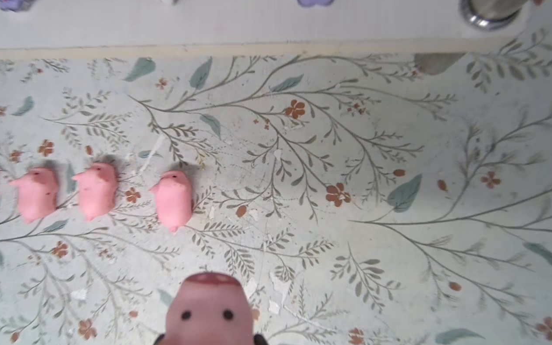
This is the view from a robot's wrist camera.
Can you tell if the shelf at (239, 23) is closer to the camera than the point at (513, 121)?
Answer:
Yes
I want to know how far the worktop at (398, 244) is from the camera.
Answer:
10.0 inches
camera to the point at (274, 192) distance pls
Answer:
10.1 inches
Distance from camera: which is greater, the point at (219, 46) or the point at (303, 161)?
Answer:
The point at (303, 161)
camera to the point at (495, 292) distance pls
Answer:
10.0 inches
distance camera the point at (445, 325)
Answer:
9.8 inches
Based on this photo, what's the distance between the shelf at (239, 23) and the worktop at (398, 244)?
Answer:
7.7 inches
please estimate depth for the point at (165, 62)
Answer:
10.5 inches
